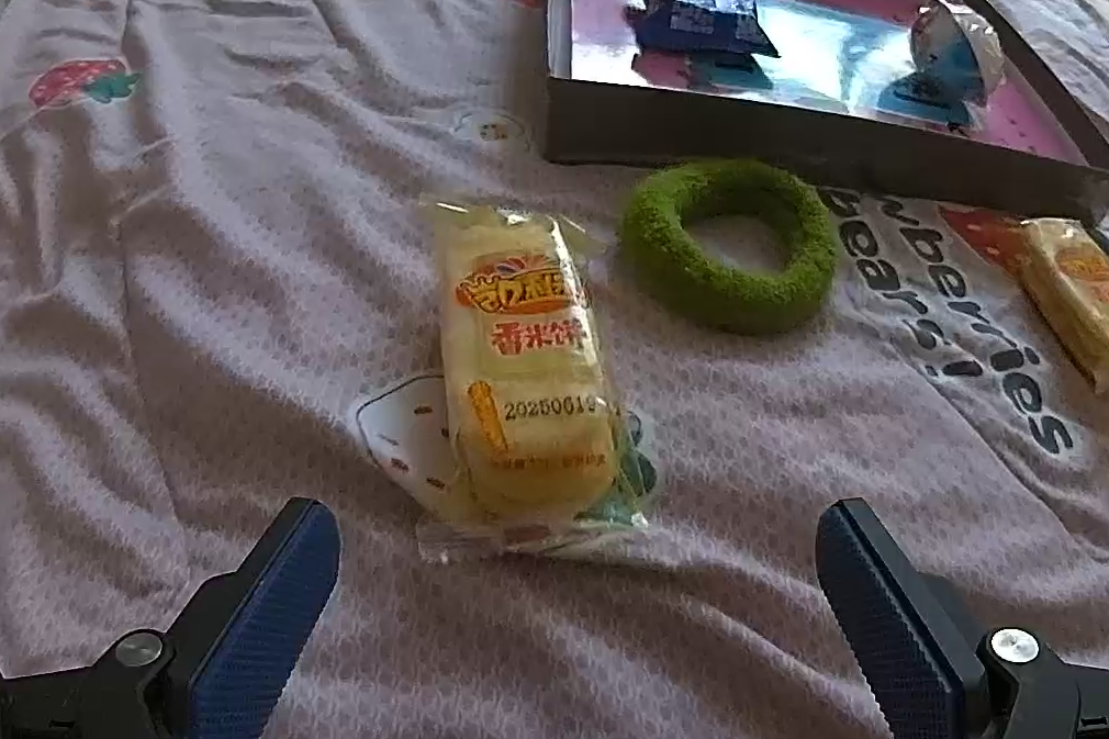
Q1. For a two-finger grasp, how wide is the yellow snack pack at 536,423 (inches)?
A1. 1.5 in.

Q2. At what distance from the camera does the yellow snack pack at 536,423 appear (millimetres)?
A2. 147 mm.

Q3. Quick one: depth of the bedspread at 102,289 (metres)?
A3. 0.184 m.

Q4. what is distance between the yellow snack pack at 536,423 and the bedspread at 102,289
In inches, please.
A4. 6.2 in.

